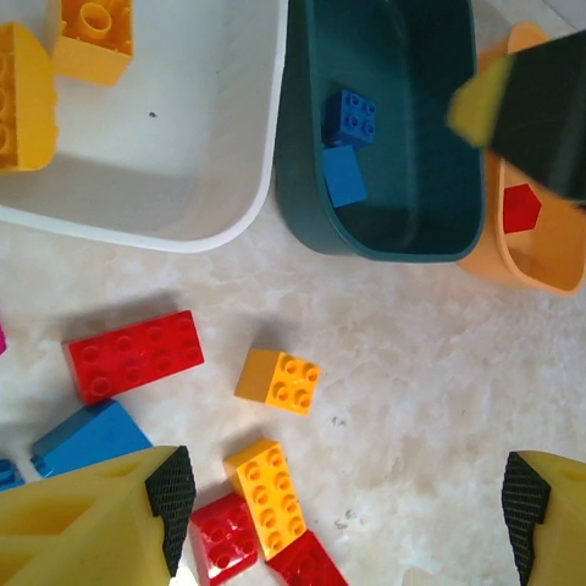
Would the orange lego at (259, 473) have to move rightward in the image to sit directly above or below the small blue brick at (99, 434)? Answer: no
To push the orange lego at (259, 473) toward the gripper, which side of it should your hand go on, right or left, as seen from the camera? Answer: left
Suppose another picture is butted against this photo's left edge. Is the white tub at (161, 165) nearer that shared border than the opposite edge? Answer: yes
